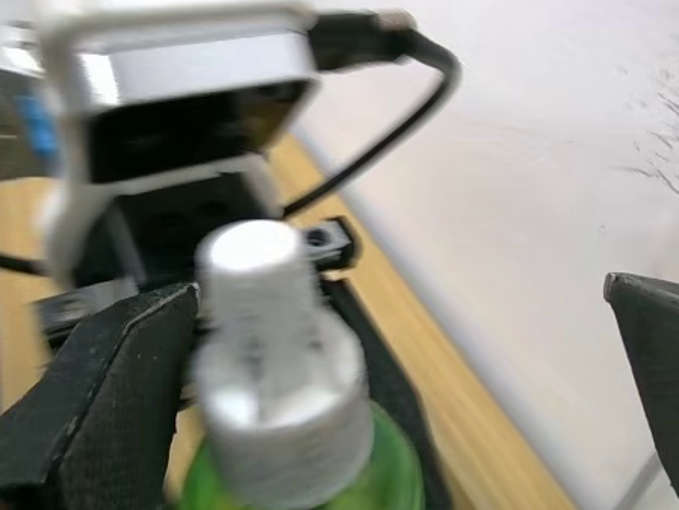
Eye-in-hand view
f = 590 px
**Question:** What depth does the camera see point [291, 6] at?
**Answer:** 0.107 m.

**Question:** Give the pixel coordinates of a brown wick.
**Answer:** Not in frame.

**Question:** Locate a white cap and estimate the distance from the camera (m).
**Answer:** [268, 360], 0.090 m

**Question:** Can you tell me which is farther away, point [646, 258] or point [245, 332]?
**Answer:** Point [646, 258].

